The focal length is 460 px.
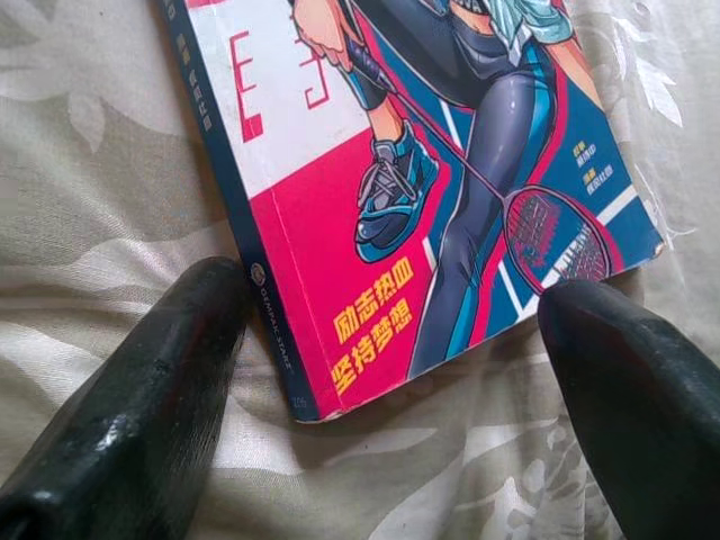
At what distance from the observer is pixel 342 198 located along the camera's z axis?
101 mm

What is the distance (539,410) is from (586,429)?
0.174 feet

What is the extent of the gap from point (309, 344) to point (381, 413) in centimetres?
2.9

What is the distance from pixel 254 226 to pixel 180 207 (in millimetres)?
17

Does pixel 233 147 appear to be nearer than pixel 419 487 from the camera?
Yes

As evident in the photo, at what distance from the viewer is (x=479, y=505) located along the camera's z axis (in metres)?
0.119

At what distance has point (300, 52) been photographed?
101mm

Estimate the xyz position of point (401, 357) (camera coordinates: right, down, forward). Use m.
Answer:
(0.008, 0.020, 0.103)

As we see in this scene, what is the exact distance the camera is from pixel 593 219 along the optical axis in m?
0.150

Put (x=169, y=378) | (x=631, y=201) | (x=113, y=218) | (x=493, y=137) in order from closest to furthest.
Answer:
(x=169, y=378), (x=113, y=218), (x=493, y=137), (x=631, y=201)

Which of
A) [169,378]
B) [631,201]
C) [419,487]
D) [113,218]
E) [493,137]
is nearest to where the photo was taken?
[169,378]

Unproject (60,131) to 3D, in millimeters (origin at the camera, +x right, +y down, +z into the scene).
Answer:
(-57, -26, 84)

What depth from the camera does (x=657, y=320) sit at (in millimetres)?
72

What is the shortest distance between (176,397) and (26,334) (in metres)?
0.037

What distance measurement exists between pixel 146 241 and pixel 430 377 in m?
0.075

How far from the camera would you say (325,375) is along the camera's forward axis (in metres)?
0.092

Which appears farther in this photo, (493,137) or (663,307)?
(663,307)

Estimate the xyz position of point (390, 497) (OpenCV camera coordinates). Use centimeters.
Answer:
(0.6, 5.4, 10.6)

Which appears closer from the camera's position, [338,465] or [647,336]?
[647,336]

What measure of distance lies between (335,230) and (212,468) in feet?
0.174

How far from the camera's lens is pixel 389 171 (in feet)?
0.361

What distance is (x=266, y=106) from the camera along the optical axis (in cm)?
9.5

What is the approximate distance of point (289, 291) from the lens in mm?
92
